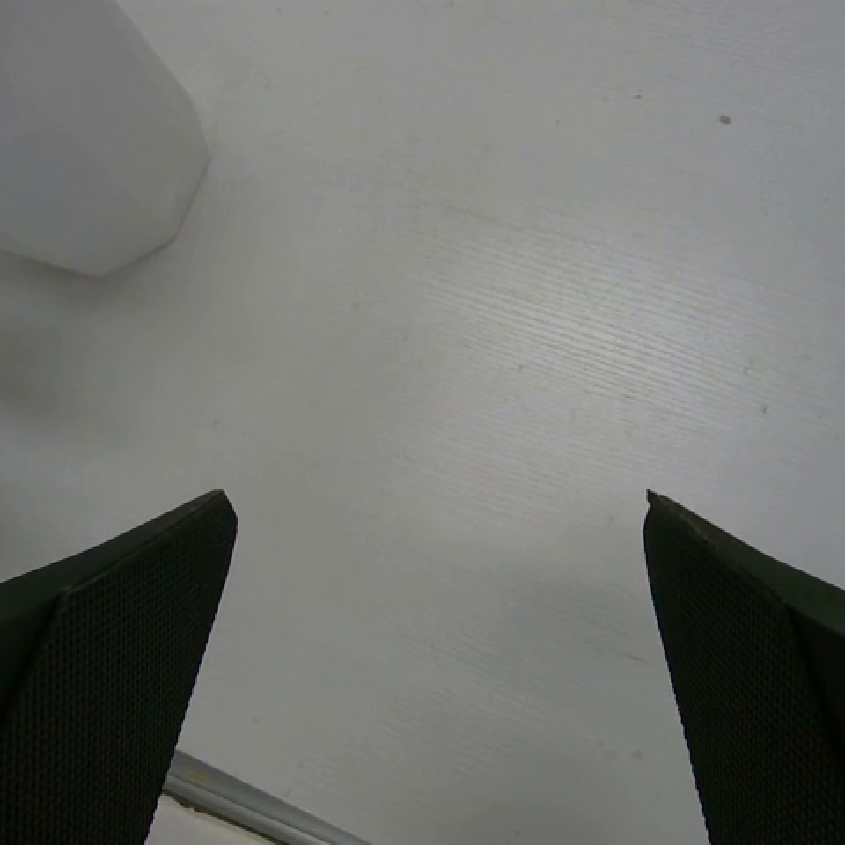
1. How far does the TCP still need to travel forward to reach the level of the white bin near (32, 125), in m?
About 0.249 meters.
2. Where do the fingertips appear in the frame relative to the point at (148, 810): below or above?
Above.
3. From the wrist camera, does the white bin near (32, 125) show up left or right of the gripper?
Left.
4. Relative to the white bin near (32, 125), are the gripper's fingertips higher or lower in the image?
Lower.
